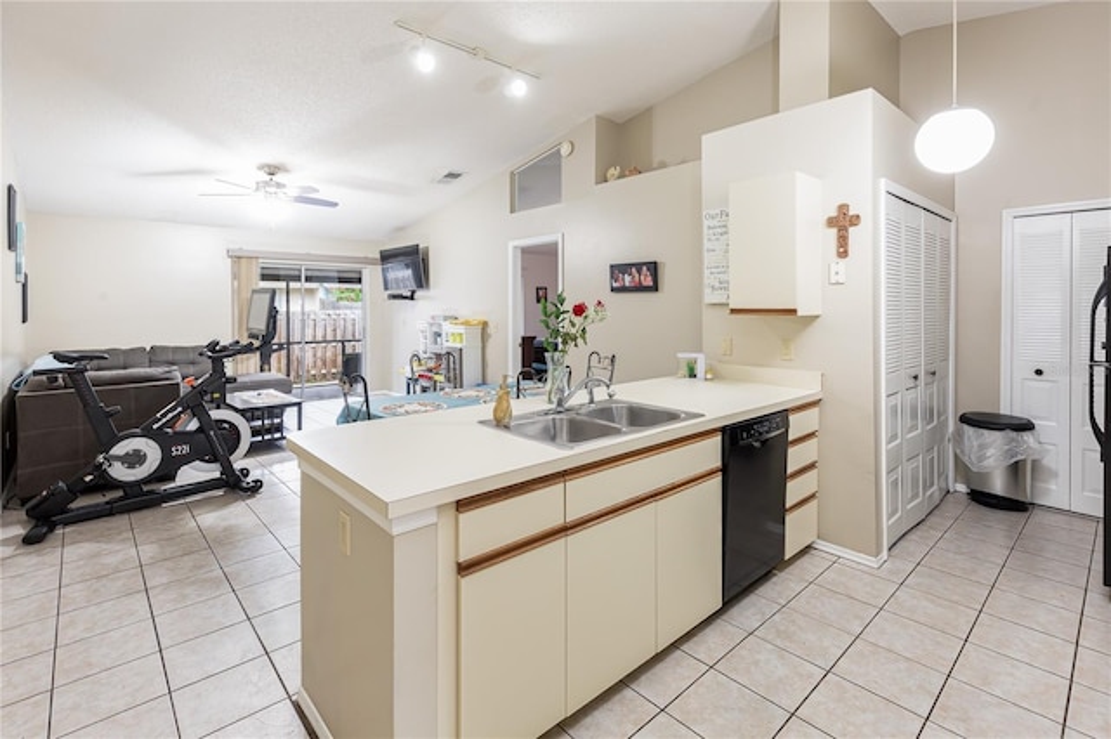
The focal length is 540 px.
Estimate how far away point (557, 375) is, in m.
2.42
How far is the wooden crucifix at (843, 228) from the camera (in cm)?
292.2
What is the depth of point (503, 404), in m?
2.12
